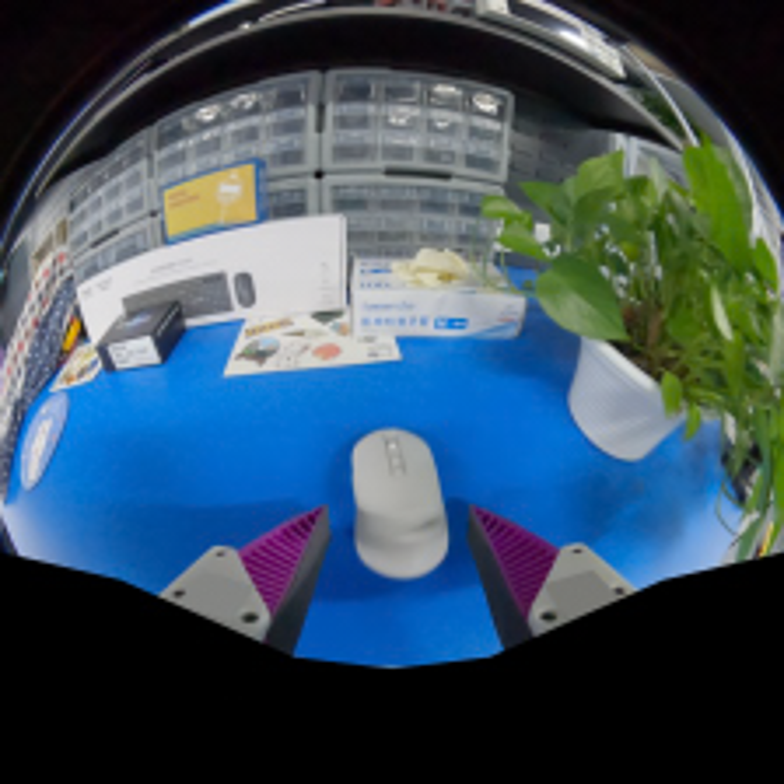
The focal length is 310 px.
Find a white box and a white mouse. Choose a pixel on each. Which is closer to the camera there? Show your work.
White box: pixel (383, 302), depth ≈ 34.3 cm
White mouse: pixel (400, 530), depth ≈ 17.2 cm
Depths: 17.2 < 34.3
Closer to the camera: white mouse
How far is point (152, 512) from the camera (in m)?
0.184
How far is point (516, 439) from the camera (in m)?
0.268
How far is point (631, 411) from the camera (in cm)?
20.3
